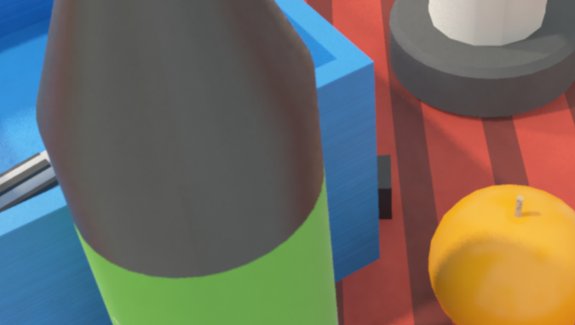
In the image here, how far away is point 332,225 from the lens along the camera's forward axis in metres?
0.39

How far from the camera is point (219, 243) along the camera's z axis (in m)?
0.23

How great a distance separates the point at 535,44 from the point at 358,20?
0.13 m

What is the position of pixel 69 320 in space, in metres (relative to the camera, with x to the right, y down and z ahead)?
(-0.083, 0.060, 0.339)

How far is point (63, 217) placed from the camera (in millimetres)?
307

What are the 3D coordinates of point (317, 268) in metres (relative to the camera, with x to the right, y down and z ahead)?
(0.009, 0.032, 0.269)

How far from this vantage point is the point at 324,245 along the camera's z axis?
0.27m

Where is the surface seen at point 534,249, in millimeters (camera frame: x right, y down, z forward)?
(95, 34, 348)

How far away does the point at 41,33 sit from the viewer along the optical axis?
0.58m

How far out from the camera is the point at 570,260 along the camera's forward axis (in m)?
0.35

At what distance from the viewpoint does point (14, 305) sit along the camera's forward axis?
0.32 m

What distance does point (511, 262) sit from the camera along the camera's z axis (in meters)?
0.35

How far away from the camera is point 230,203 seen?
0.22m

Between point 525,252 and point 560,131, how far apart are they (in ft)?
0.49
